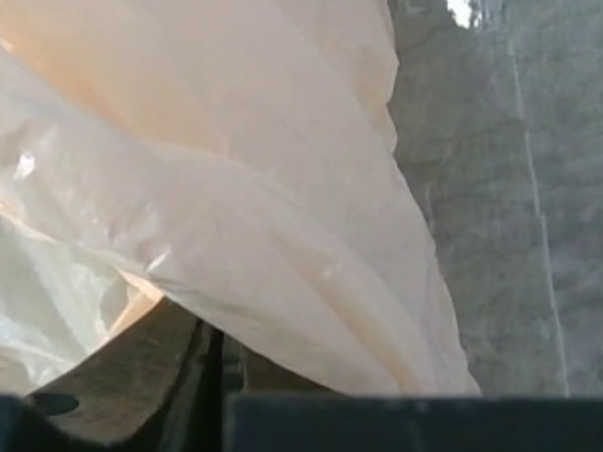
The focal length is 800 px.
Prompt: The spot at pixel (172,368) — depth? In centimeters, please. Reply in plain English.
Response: Approximately 8.8 centimeters.

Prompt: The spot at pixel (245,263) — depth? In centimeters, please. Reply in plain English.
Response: Approximately 10.4 centimeters.

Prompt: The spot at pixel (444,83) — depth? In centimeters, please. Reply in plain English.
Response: Approximately 17.0 centimeters.

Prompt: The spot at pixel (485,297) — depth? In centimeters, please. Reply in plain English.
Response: Approximately 17.2 centimeters.

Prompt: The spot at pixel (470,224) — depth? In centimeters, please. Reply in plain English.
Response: Approximately 17.2 centimeters.

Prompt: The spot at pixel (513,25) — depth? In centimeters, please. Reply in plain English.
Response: Approximately 16.3 centimeters.

